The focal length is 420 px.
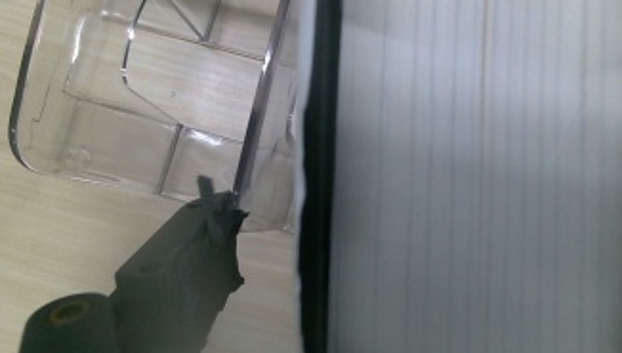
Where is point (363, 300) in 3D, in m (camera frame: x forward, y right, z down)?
(0.069, 0.009, 0.021)

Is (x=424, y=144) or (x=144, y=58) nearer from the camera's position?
(x=424, y=144)

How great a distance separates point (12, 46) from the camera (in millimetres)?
288

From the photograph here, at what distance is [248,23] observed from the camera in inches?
10.74

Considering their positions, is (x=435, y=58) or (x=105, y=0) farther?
(x=105, y=0)

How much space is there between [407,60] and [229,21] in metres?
0.230

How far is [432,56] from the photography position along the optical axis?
0.069 meters

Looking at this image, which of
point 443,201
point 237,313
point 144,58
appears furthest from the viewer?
point 144,58

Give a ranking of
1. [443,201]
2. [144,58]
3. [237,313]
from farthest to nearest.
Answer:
1. [144,58]
2. [237,313]
3. [443,201]

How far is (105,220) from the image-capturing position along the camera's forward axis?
0.272 meters

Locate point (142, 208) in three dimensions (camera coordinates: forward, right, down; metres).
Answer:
(0.270, -0.106, 0.021)

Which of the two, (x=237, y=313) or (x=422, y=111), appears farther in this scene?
(x=237, y=313)

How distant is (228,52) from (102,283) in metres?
0.167

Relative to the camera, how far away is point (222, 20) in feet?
0.902

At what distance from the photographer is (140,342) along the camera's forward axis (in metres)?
0.067

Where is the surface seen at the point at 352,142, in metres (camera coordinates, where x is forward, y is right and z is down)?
(0.070, 0.007, -0.006)

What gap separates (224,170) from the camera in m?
0.266

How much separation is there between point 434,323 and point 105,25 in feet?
0.958

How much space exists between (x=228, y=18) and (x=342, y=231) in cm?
24.0

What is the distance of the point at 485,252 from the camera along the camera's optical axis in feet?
0.215

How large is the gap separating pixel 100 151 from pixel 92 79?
48 mm

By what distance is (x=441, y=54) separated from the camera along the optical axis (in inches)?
2.70

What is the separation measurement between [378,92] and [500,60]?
2.1 centimetres
